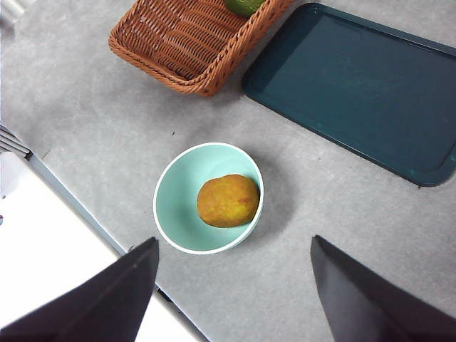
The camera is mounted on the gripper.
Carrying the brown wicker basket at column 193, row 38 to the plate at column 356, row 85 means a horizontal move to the right in the frame.
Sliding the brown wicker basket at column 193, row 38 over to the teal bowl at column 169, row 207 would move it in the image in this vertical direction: down.
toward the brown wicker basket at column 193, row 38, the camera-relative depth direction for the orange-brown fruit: farther
